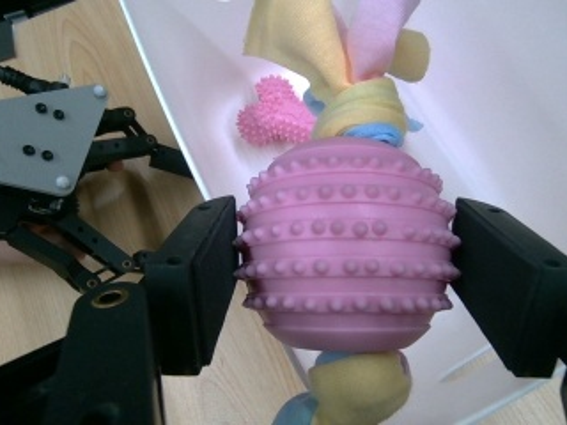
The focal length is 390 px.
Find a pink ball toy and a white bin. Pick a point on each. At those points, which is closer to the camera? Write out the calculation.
Pink ball toy: at (348, 241), depth: about 7.7 cm
White bin: at (550, 105), depth: about 20.7 cm
Comparison: 7.7 < 20.7
Answer: pink ball toy
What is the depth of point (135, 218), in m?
0.295
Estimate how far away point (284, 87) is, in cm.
29.2
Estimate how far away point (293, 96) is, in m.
0.290
